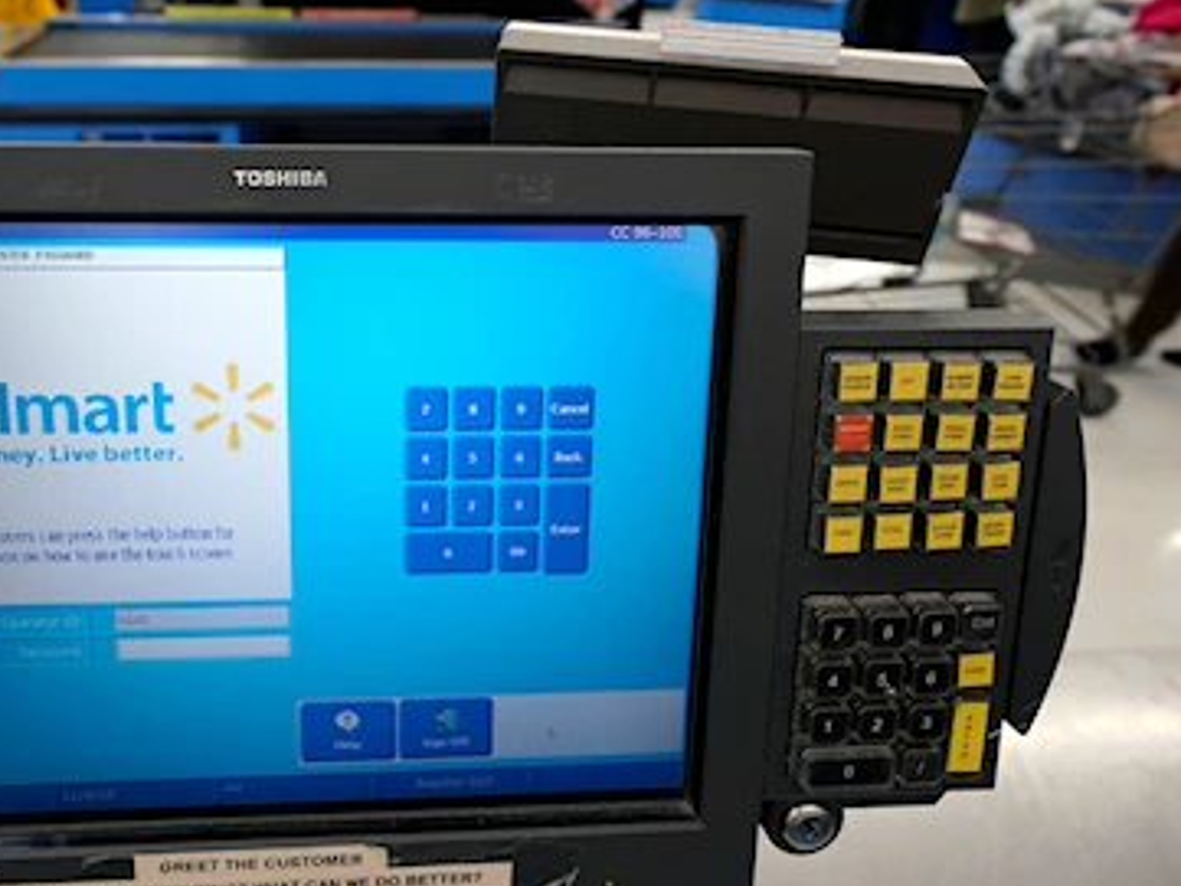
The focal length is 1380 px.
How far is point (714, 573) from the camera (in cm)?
48.3
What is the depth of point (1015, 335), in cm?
49.9
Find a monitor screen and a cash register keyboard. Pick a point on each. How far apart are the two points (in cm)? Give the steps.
Monitor screen: at (279, 508), depth ~ 47.0 cm
Cash register keyboard: at (911, 557), depth ~ 50.8 cm
Gap across the image ~ 22.9 cm
Depth gap = 50.8 - 47.0 = 3.8 cm
Distance = sqrt(gap across the image**2 + depth gap**2) = sqrt(22.9**2 + 3.8**2) = 23.2 cm
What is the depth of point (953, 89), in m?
0.518
